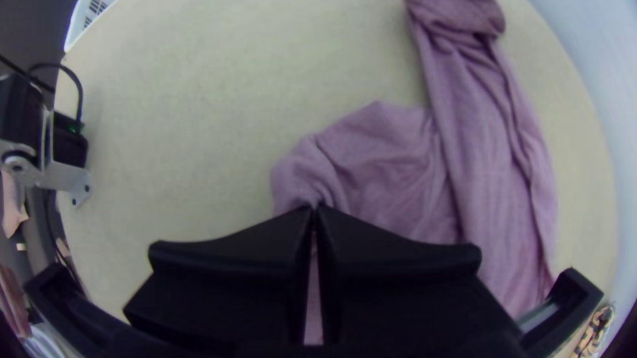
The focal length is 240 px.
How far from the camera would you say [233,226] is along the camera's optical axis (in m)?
0.158

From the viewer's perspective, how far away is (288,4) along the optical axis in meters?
0.176

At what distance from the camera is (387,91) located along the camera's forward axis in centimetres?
16.5

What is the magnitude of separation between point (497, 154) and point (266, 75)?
0.197 m

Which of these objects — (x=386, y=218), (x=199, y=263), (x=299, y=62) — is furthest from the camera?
(x=299, y=62)

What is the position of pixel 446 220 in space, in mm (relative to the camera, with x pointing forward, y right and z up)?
(149, 90, -32)

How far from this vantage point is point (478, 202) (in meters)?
0.143

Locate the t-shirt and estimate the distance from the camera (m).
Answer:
(378,169), 0.146 m

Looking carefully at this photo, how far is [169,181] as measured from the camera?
0.531 feet

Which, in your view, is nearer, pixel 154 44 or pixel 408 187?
pixel 408 187

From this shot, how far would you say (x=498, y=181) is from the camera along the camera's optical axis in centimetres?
14.6

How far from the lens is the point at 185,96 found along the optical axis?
16.9 cm

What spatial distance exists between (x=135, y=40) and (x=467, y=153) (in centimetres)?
35.9

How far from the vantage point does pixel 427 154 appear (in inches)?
5.83

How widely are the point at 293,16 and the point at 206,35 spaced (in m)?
0.086

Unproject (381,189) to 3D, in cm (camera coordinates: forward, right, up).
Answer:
(14.8, 4.0, -0.7)

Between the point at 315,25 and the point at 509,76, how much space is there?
7.45 inches
